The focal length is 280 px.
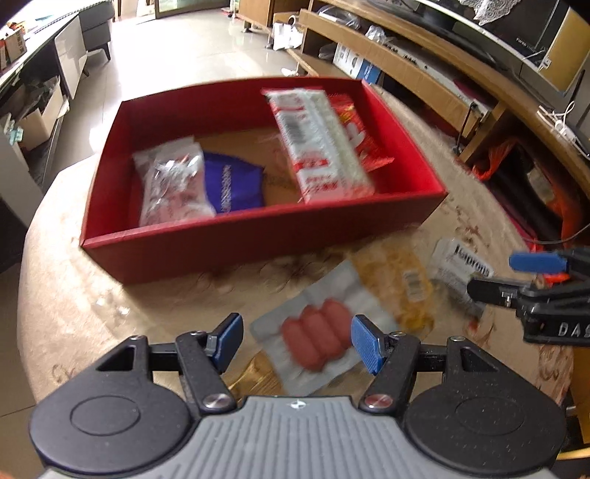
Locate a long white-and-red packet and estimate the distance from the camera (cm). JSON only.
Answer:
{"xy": [320, 144], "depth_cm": 20.4}

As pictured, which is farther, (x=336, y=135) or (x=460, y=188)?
(x=460, y=188)

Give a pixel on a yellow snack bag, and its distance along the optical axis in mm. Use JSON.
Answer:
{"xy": [401, 283], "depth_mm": 199}

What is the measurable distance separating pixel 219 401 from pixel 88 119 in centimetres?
108.8

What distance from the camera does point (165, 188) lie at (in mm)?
197

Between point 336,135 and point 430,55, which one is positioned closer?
point 336,135

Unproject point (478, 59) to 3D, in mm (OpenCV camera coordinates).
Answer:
(448, -486, 434)

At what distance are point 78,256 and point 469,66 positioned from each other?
640mm

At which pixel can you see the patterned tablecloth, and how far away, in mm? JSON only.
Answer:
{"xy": [92, 294], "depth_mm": 186}

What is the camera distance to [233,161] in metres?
0.242

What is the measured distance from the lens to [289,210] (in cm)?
16.7

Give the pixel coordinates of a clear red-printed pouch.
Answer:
[171, 184]

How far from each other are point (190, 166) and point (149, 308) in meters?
0.121

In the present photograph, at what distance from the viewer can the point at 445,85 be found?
1.389ft

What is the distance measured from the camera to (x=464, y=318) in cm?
22.8

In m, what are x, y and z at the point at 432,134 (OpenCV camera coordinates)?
(0.206, -0.185, 0.353)

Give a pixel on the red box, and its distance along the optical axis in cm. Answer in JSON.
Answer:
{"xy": [257, 240], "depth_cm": 18.9}

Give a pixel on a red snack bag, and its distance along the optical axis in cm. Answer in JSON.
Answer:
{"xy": [359, 136], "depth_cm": 22.8}

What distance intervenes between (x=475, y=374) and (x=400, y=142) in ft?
0.767

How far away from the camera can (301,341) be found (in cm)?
18.5

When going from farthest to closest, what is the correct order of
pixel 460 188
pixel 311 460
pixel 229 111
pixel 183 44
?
pixel 183 44 > pixel 460 188 > pixel 229 111 > pixel 311 460

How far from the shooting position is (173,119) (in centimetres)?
24.8

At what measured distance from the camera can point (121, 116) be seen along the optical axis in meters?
0.205
